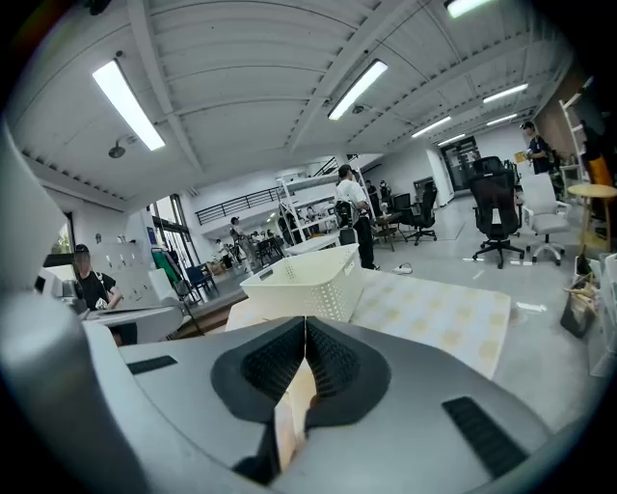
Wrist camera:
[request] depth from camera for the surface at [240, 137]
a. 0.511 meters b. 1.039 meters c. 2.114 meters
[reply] c
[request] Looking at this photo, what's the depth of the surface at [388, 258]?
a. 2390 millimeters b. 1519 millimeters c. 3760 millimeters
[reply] a
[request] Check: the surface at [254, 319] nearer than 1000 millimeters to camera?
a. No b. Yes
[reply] b
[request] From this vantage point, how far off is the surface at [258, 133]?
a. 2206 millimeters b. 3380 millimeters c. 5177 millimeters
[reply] a
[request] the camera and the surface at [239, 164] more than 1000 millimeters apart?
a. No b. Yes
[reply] b
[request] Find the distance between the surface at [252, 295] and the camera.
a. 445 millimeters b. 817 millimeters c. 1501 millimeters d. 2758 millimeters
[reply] a
